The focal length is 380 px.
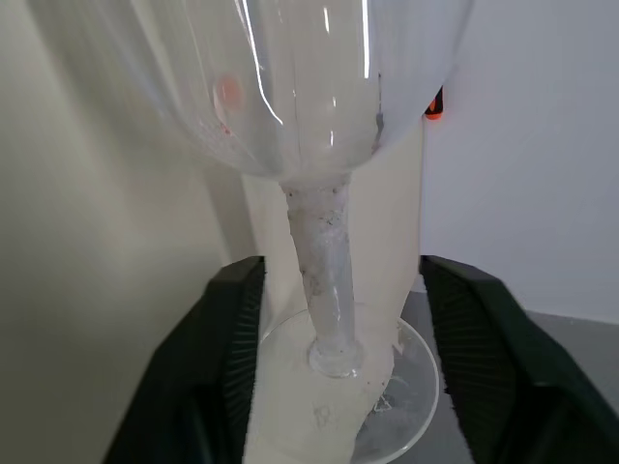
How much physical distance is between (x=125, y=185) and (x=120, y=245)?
1.4 cm

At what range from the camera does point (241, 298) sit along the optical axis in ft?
0.241

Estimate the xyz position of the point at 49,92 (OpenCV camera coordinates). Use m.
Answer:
(-0.049, -0.027, 0.075)

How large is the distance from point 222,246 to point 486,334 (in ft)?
0.266

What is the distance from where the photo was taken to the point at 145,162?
92 millimetres

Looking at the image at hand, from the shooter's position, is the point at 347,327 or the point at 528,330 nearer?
the point at 528,330

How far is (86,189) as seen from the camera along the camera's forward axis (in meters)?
0.082

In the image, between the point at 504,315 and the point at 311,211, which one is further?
the point at 311,211

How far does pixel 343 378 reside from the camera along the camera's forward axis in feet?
0.447

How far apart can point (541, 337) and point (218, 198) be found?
3.51 inches

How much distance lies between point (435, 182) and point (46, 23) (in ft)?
1.932

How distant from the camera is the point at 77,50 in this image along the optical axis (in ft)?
0.258

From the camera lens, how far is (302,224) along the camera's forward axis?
0.102 meters

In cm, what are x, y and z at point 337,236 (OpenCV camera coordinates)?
(0.9, 0.1, 10.4)

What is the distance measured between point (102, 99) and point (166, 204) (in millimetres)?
28

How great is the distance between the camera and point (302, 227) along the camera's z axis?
0.102 m

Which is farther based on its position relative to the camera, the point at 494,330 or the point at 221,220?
the point at 221,220

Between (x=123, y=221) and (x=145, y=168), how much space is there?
1.4 cm

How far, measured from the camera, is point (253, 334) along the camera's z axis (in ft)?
0.253

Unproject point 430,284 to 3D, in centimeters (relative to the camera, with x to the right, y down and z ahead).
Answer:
(3.2, 1.3, 9.5)

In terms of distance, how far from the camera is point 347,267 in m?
0.113
